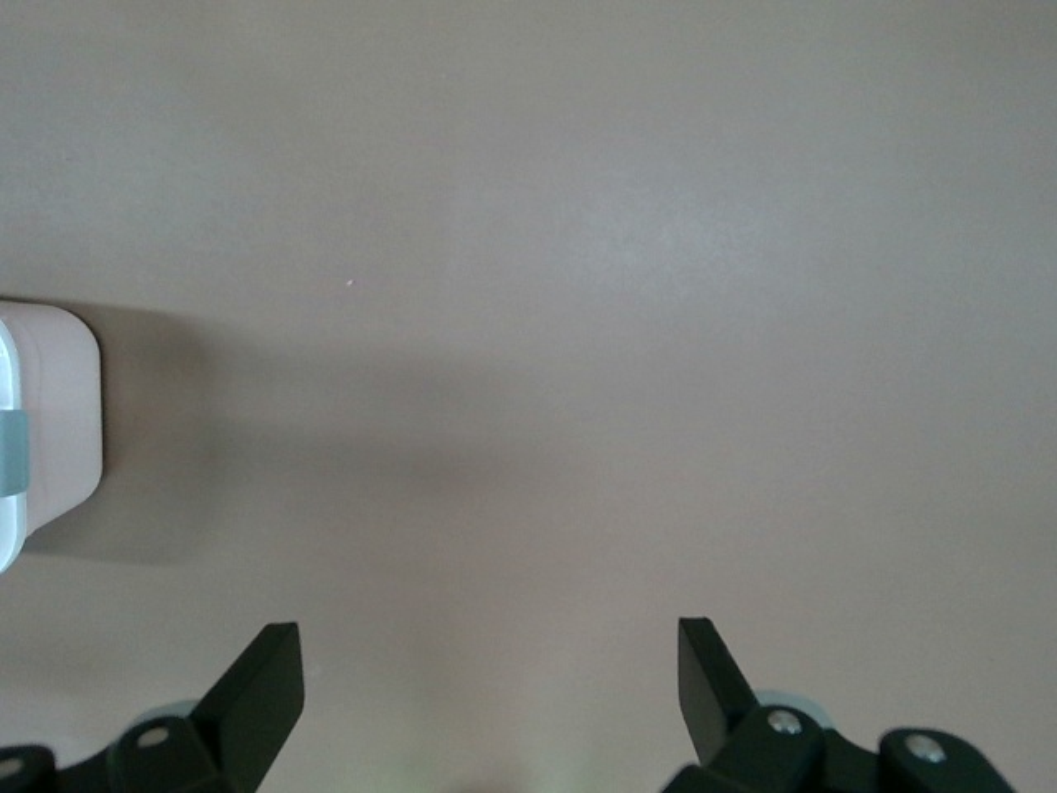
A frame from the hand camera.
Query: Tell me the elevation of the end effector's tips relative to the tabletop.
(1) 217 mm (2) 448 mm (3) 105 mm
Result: (2)
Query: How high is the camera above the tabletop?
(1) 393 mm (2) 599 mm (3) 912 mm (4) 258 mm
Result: (2)
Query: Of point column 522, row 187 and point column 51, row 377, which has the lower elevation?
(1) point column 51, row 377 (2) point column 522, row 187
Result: (2)
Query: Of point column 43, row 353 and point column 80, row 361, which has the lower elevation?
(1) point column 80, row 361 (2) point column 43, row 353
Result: (1)
